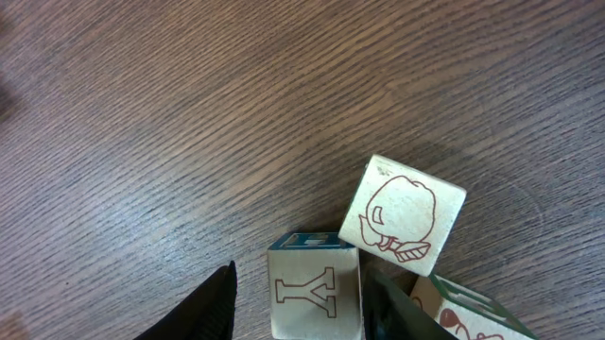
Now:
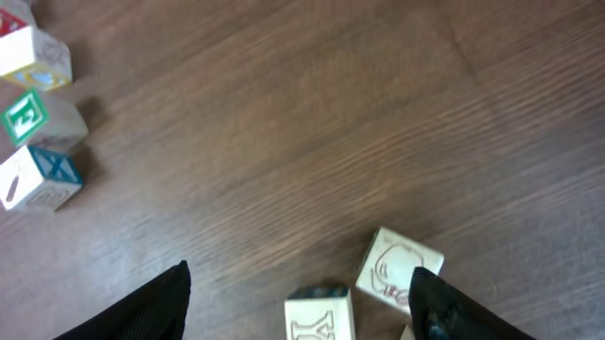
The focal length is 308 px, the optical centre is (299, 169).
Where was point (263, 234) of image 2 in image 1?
[228, 166]
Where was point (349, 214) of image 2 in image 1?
[342, 131]
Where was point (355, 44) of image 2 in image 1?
out of view
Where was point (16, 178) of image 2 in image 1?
out of view
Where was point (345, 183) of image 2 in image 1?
[335, 88]
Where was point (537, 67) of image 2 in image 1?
out of view
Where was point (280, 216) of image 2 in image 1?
[249, 141]
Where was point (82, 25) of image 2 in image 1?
out of view
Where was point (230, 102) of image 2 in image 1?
out of view
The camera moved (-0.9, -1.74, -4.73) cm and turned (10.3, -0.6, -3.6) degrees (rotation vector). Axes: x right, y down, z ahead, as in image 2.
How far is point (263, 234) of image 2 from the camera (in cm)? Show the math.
Same point in image 1: (228, 166)
Lens distortion: small
Corrected for the turn = (228, 166) rotated by (-10.3, 0.6, 3.6) degrees = (229, 217)
Disparity in x = 229 − 263 = -34 px
Pixels from centre = 229 − 299 = -70 px
Depth = (focal length × move right − pixels from centre × move ahead) ÷ disparity = (308 × (-0.9) − (-70) × (-4.73)) ÷ (-34) = (-277.2 − 331.1) ÷ (-34) = -608.3 ÷ (-34) = 17.9 cm
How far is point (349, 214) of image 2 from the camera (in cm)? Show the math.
Same point in image 1: (342, 131)
Lens distortion: small
Corrected for the turn = (342, 131) rotated by (-10.3, 0.6, 3.6) degrees = (346, 189)
Disparity in y = 189 − 214 = -25 px
Pixels from centre = 189 − 169 = 20 px
Depth = (focal length × move down − pixels from centre × move ahead) ÷ disparity = (308 × (-1.74) − 20 × (-4.73)) ÷ (-25) = (-535.92 − (-94.6)) ÷ (-25) = -441.32 ÷ (-25) = 17.7 cm
